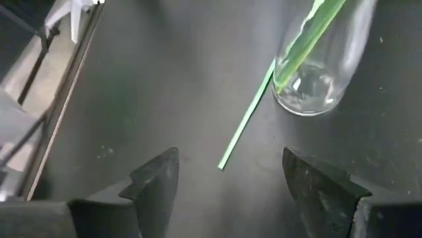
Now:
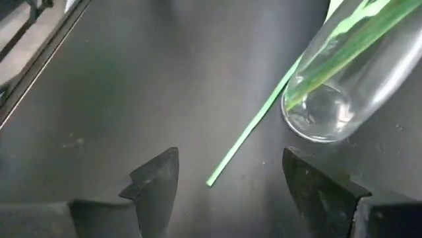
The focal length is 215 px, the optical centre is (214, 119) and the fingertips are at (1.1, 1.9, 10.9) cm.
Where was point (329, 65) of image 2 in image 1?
[303, 47]
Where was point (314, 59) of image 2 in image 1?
[294, 43]
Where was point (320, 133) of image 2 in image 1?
[312, 108]
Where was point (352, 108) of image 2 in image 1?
[336, 80]
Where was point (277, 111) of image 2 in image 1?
[271, 95]
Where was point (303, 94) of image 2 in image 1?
[288, 76]
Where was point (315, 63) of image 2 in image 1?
[294, 47]
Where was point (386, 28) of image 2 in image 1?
[335, 14]
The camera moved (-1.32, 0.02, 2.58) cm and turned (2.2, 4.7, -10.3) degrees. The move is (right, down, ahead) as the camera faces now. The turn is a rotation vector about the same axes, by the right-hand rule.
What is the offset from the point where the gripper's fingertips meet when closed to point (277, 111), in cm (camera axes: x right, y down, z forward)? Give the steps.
Same point in image 1: (271, 95)
Lens distortion: small
Corrected for the turn = (271, 95) rotated by (-2.2, -4.7, 10.3) degrees = (255, 112)
Shift in x = 255 - 277 = -22 px
Pixels from centre = 255 - 214 = 41 px
Depth = (focal length * move right - pixels from centre * move ahead) / shift = (215 * (-1.32) - 41 * 2.58) / (-22) = (-283.8 - 105.78) / (-22) = -389.58 / (-22) = 17.7 cm
Right of the camera = (x - centre x) * depth / focal length = (277 - 214) * 17.7 / 215 = 5.2 cm
Down from the camera = (y - centre y) * depth / focal length = (111 - 119) * 17.7 / 215 = -0.7 cm
Offset = (right, down, depth) - fingertips = (5.2, -0.7, 17.7) - (1.1, 1.9, 10.9) = (4.1, -2.6, 6.8) cm
Would the fingertips close on that exact spot? no
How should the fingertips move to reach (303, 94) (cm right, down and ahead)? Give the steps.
Same point in image 1: (288, 76)
Lens distortion: small
Corrected for the turn = (288, 76) rotated by (-2.2, -4.7, 10.3) degrees = (274, 97)
Shift in x = 274 - 303 = -29 px
Pixels from centre = 274 - 214 = 60 px
Depth = (focal length * move right - pixels from centre * move ahead) / shift = (215 * (-1.32) - 60 * 2.58) / (-29) = (-283.8 - 154.8) / (-29) = -438.6 / (-29) = 15.1 cm
Right of the camera = (x - centre x) * depth / focal length = (303 - 214) * 15.1 / 215 = 6.3 cm
Down from the camera = (y - centre y) * depth / focal length = (94 - 119) * 15.1 / 215 = -1.8 cm
Offset = (right, down, depth) - fingertips = (6.3, -1.8, 15.1) - (1.1, 1.9, 10.9) = (5.2, -3.7, 4.2) cm
Would the fingertips close on that exact spot? no
